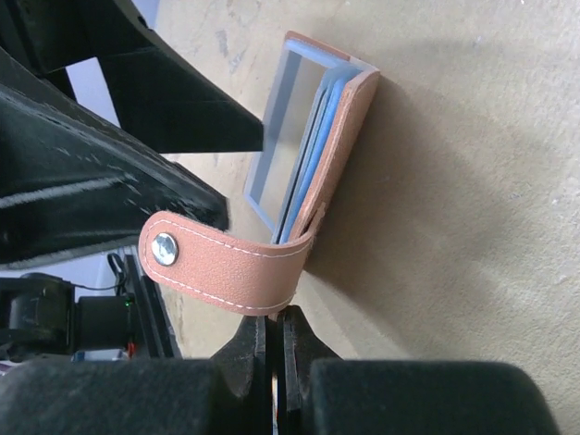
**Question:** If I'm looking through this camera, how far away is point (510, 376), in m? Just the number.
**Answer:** 0.034

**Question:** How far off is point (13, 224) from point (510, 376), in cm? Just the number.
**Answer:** 14.9

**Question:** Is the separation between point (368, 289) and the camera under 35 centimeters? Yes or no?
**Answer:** Yes.

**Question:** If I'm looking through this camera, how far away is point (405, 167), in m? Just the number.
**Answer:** 0.158

